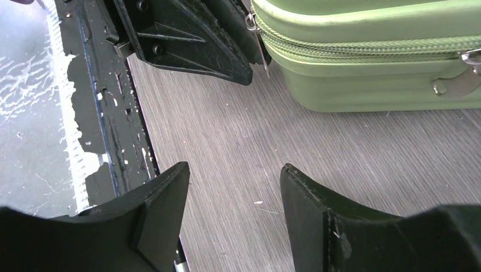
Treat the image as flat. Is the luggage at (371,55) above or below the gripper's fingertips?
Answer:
Above
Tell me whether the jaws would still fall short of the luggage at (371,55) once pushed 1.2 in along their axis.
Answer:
No
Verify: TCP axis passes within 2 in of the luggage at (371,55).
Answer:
No
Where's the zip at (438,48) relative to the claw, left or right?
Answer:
Right
